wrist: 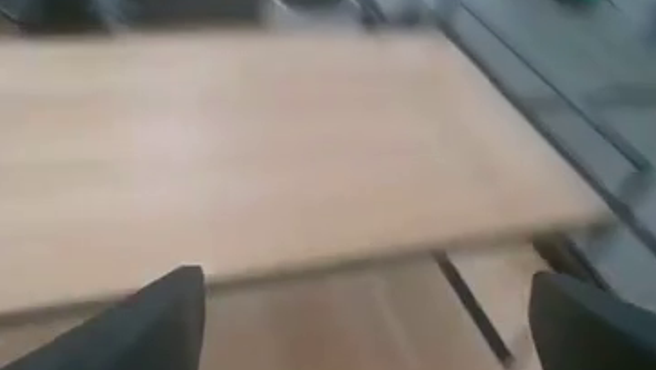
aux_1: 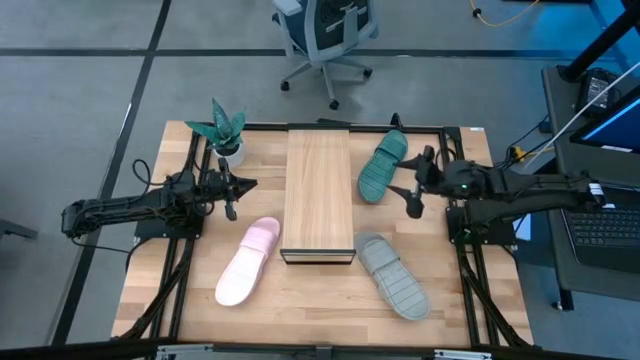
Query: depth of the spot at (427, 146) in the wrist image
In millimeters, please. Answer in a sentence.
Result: The range from the camera to the spot at (427, 146) in the wrist image is 325 mm.
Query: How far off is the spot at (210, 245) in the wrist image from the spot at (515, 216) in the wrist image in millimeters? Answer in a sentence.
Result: The actual distance between the spot at (515, 216) in the wrist image and the spot at (210, 245) in the wrist image is close to 150 mm.
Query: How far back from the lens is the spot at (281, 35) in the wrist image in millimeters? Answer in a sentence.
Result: The range from the camera to the spot at (281, 35) in the wrist image is 388 mm.
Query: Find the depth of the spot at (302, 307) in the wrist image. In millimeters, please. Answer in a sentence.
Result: Measured from the camera, the spot at (302, 307) in the wrist image is 401 mm away.
